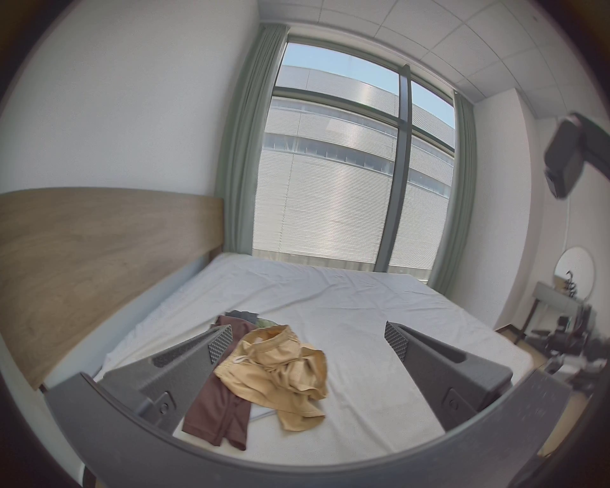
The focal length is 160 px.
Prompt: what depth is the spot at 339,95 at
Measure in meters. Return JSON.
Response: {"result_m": 1.348}

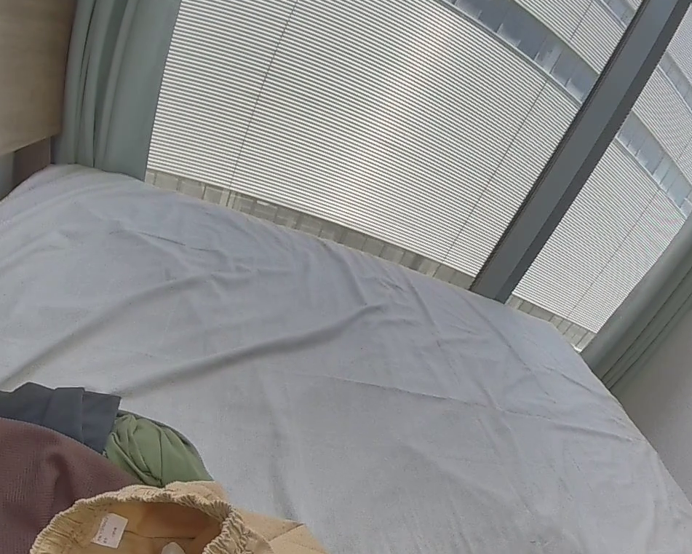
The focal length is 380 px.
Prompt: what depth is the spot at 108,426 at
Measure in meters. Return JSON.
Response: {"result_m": 0.315}

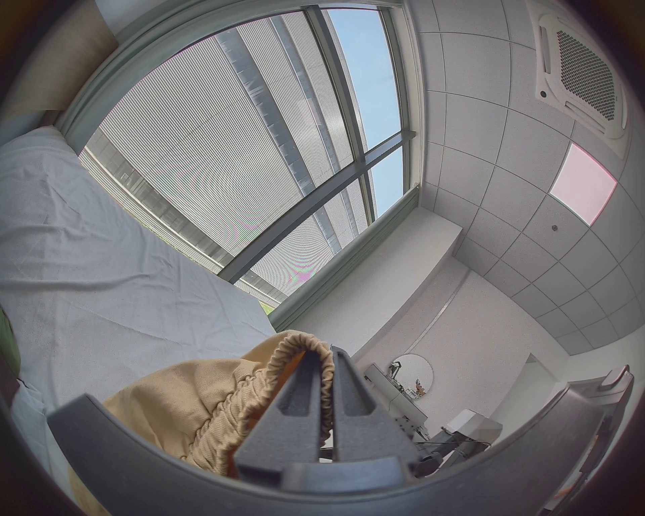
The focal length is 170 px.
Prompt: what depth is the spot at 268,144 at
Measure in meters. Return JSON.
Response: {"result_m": 1.029}

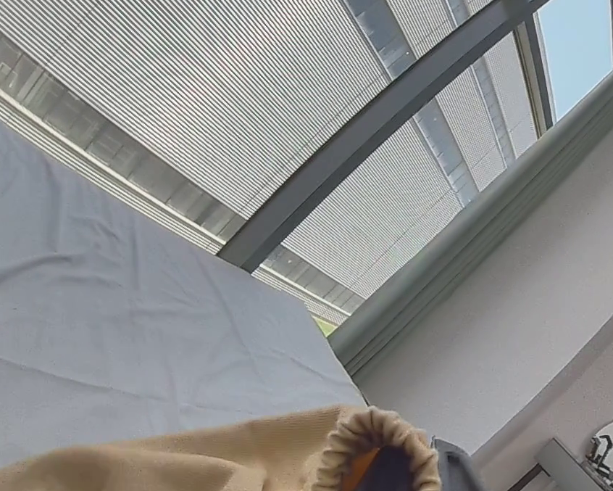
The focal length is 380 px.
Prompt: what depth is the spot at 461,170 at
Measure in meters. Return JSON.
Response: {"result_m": 1.732}

